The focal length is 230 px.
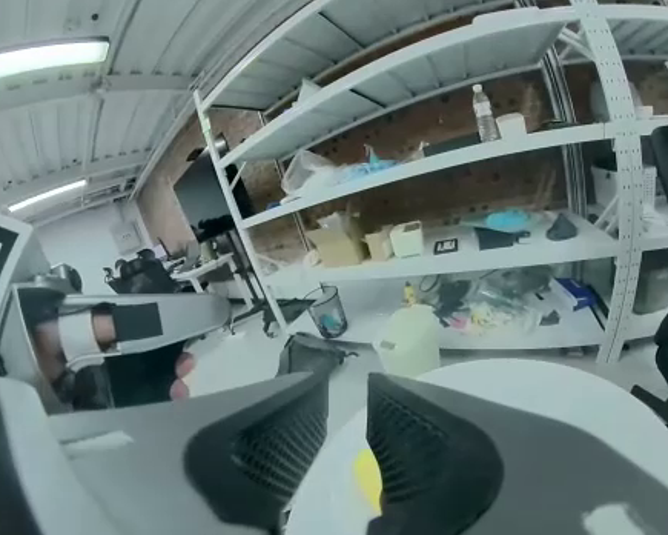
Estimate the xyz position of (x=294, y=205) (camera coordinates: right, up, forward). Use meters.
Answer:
(-0.205, 0.315, 1.148)

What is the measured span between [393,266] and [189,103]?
8.573ft

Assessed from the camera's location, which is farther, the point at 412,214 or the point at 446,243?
the point at 412,214

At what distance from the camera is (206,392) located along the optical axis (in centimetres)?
152.7

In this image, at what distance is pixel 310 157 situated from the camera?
1.127 m

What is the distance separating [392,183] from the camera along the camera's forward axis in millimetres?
1431

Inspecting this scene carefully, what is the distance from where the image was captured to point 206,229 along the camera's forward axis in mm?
2075

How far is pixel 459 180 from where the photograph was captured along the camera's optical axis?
1.201m

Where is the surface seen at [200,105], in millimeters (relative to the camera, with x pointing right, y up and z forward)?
(-864, 1018, 1183)

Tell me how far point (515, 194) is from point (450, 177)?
389 mm

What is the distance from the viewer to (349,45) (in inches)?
39.54

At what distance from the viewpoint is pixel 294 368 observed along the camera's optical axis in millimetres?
1338

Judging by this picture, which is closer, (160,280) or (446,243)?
(446,243)

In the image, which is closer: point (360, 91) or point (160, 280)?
point (360, 91)

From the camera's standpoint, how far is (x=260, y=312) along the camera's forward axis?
97.17 inches

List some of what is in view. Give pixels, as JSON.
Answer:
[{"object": "corn cob", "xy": [366, 478]}]

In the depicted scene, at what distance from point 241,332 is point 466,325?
199.4 centimetres

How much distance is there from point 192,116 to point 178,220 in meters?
1.697
